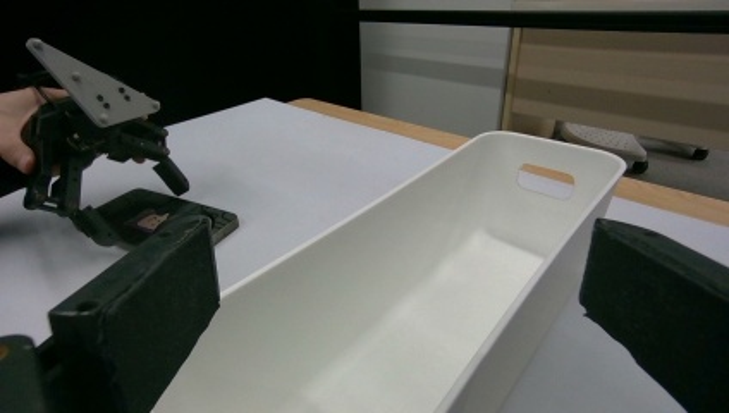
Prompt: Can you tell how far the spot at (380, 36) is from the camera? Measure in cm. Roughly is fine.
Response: 177 cm, roughly.

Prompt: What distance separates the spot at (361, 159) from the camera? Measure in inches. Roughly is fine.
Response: The camera is 19 in from the spot at (361, 159).

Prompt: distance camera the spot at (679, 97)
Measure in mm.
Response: 1153 mm from the camera.

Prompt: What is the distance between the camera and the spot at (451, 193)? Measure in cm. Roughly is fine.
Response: I'd estimate 27 cm.

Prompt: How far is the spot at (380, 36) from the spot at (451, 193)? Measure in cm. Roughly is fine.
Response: Looks like 170 cm.

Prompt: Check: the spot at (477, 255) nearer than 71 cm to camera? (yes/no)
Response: yes

